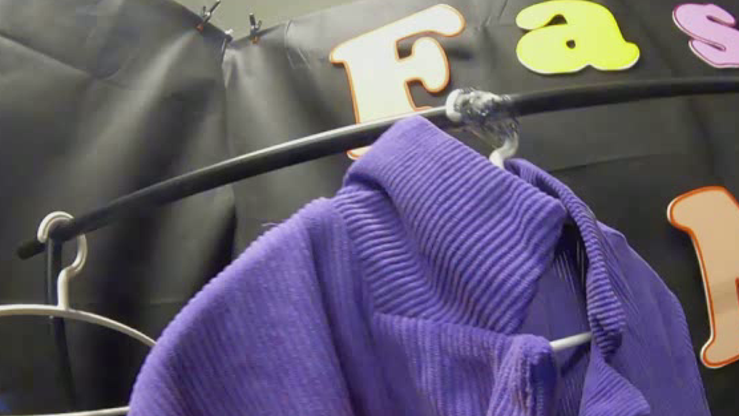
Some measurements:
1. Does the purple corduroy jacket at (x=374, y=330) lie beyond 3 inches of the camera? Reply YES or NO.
YES
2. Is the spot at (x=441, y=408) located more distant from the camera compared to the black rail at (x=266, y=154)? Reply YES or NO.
NO
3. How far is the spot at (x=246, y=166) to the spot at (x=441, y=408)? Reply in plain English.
The distance is about 9 inches.
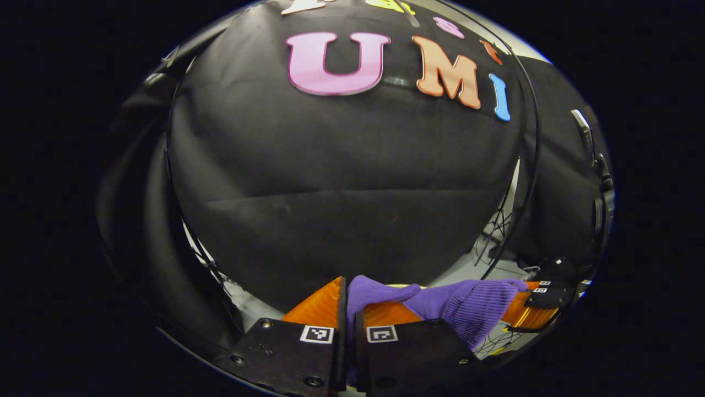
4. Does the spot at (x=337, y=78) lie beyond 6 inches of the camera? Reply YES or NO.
YES
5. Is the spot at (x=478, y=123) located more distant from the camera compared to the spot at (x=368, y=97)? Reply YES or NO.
YES
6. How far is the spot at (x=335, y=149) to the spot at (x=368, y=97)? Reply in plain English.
The distance is about 7 inches.
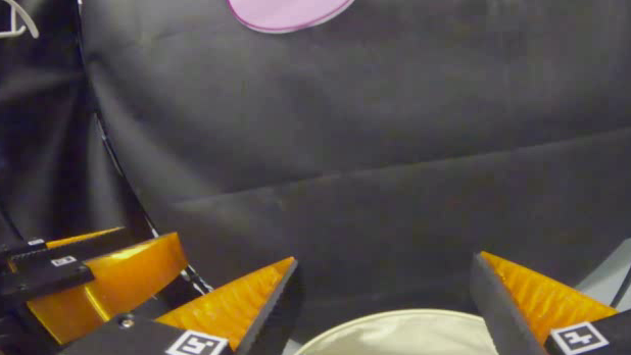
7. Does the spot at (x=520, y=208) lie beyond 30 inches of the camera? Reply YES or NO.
NO
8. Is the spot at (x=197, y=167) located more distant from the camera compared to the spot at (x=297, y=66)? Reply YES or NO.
YES
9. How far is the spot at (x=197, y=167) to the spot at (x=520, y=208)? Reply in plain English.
The distance is about 26 inches.
